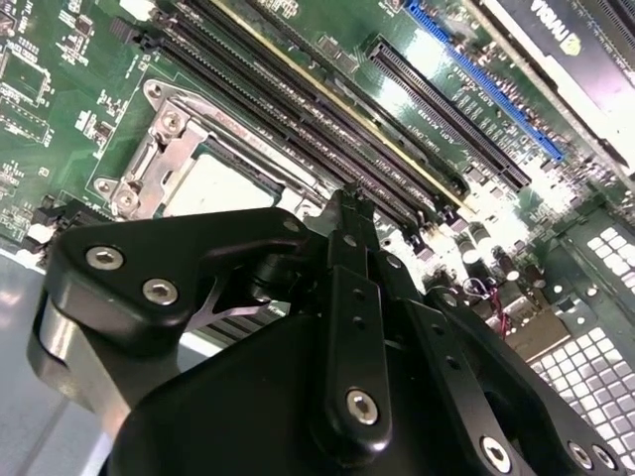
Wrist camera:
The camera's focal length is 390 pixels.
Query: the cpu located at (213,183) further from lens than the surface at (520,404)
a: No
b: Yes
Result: b
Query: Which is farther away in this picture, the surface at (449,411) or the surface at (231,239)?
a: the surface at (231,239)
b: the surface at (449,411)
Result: a
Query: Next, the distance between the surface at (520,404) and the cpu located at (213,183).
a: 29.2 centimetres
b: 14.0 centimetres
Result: b
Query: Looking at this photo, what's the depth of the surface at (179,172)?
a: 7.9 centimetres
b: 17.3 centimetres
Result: b
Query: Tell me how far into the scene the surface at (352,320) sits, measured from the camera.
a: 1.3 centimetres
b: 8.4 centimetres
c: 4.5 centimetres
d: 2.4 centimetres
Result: b
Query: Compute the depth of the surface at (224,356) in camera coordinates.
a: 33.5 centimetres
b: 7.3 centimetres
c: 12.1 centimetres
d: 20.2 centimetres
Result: b
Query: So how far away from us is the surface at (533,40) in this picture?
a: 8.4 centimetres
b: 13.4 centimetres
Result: a
